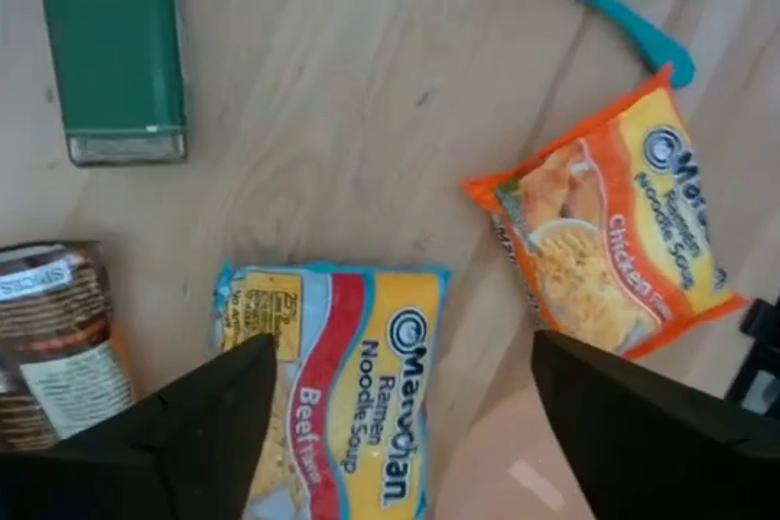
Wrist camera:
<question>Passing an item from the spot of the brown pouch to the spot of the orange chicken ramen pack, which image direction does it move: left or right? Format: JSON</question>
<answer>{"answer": "right"}</answer>
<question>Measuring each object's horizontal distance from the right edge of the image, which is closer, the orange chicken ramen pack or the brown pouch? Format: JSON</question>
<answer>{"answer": "the orange chicken ramen pack"}</answer>
